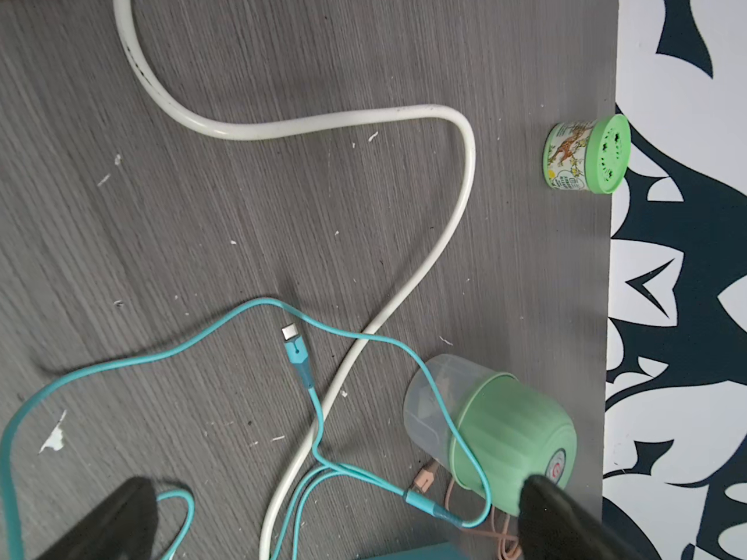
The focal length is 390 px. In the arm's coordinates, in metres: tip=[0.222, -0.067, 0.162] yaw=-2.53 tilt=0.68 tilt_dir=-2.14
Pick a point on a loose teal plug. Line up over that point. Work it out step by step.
Loose teal plug: at (292, 335)
Going straight down, the gripper lands at: (168, 328)
Gap right in the picture ~ 0.055 m
Gap up in the picture ~ -0.005 m
Picture right, in the arm's axes = (cos(yaw), sin(yaw)) = (cos(-2.53), sin(-2.53)) = (-0.819, -0.574)
Picture up, in the arm's axes = (-sin(yaw), cos(yaw)) = (0.574, -0.819)
Move = gap right * picture right + gap up * picture up = 0.055 * (-0.819, -0.574) + (-0.005) * (0.574, -0.819) = (-0.048, -0.027) m
Target = tip + move = (0.222, -0.067) + (-0.048, -0.027) = (0.174, -0.094) m
Distance to move = sqrt((-0.048)**2 + (-0.027)**2) = 0.055 m
Lined up before moving (within 0.02 m)? 0.055 >= 0.02, so no
